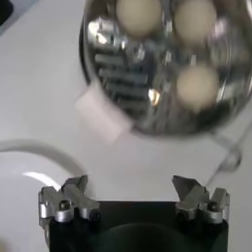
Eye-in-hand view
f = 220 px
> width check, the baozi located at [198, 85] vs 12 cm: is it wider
No.
